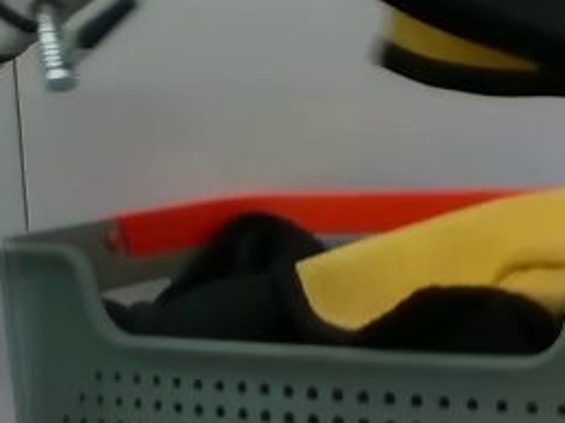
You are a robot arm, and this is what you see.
**Question:** Does pixel (428, 125) lie beyond 120 centimetres of the camera? (yes/no)
**Answer:** no

**Question:** Looking at this photo, what's the depth of pixel (354, 197)?
**Answer:** Roughly 74.5 centimetres from the viewpoint.

**Question:** Of the two, pixel (66, 260) and pixel (46, 123), which one is farther back?
**Answer:** I think pixel (46, 123).

**Question:** which is deeper pixel (57, 319) or pixel (158, 66)
**Answer:** I think pixel (158, 66).

**Question:** What distance is pixel (361, 421) from the camera at?
**Answer:** Maybe 47.3 centimetres.

